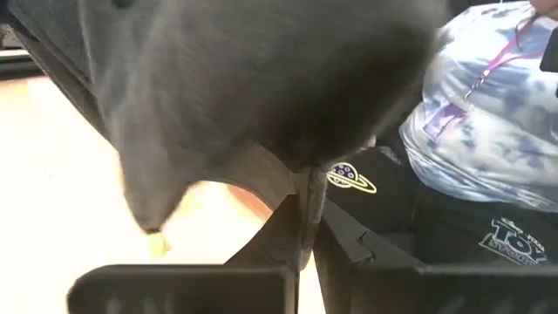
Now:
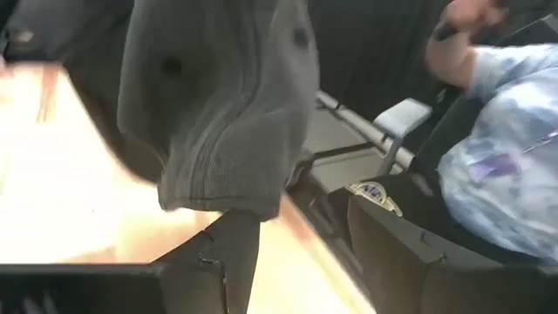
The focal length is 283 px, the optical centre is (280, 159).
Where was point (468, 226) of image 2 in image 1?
[440, 187]
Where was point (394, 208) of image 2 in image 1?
[368, 183]
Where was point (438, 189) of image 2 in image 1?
[406, 159]
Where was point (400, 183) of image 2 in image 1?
[370, 158]
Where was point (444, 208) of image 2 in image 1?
[413, 174]
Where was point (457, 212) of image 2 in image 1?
[425, 177]
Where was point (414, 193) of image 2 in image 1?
[383, 166]
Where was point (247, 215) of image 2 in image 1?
on the gripper
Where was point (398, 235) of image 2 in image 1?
on the gripper
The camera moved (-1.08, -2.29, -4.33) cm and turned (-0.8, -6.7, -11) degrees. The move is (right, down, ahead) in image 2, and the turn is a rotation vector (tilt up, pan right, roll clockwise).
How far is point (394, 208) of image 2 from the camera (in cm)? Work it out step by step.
Match in image 1: (368, 183)
Lens distortion: small
Without the rotation = (368, 183) rotated by (0.8, 6.7, 11) degrees = (399, 200)
Parallax in y = 200 - 208 = -8 px, too small to triangulate
Estimated depth: about 72.1 cm
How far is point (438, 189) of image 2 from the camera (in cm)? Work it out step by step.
Match in image 1: (406, 159)
Lens distortion: small
Without the rotation = (406, 159) rotated by (0.8, 6.7, 11) degrees = (446, 184)
Parallax in x = 446 - 438 = 8 px, too small to triangulate
Estimated depth: about 74.8 cm
